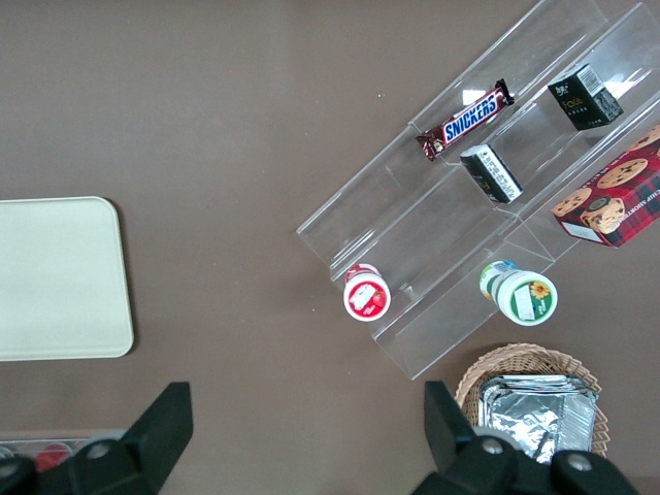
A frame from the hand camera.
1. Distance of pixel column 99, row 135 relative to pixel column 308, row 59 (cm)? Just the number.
32.9
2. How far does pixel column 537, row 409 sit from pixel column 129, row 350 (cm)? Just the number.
63.4
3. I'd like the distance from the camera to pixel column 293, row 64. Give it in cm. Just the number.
58.7
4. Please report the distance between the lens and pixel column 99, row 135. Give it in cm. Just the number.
61.1
